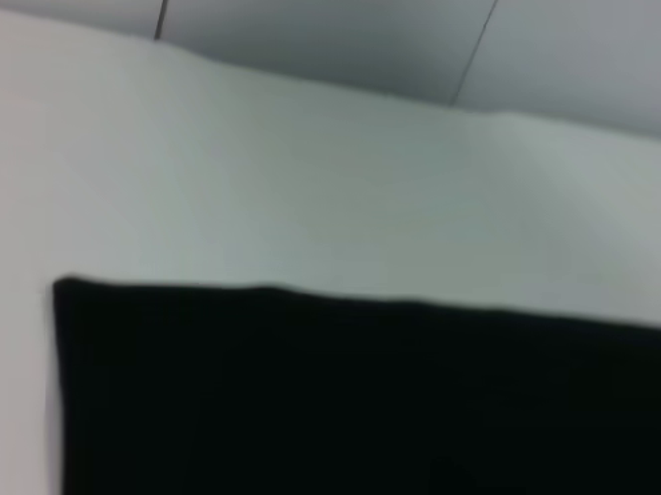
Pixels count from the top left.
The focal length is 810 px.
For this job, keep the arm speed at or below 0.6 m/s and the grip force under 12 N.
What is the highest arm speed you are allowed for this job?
The highest arm speed allowed is 0.6 m/s.
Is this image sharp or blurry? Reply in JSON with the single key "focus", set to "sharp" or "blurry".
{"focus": "blurry"}
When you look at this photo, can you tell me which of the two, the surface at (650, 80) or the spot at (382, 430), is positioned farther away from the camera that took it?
the surface at (650, 80)
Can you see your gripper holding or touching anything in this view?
No, your gripper isn't visible in this view, and nothing can be seen being held.
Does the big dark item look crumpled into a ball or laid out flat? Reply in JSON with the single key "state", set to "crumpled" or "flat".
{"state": "flat"}
